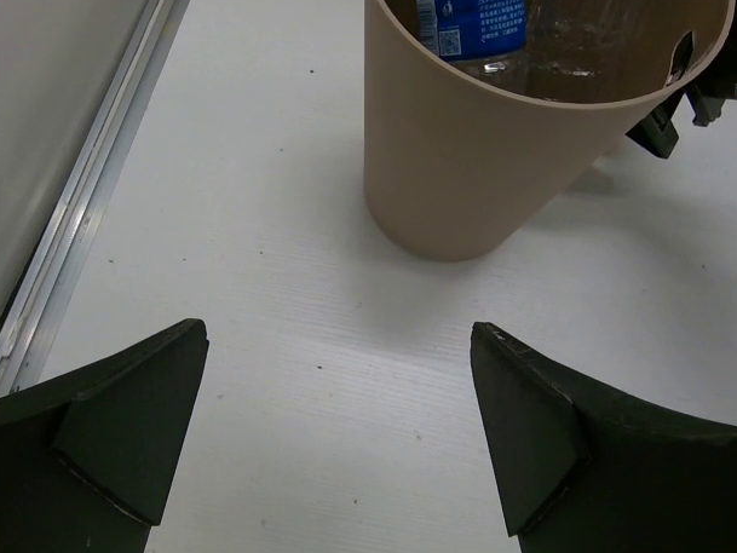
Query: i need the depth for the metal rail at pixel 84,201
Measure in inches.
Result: Approximately 18.1 in.
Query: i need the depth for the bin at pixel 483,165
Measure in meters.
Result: Approximately 0.268 m.
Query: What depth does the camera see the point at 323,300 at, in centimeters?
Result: Approximately 42.9 cm.
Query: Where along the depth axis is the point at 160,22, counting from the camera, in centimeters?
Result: Approximately 53.8 cm.
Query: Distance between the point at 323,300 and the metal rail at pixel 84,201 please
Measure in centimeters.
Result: Approximately 26.3 cm.
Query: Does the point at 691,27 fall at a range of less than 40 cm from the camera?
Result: Yes.
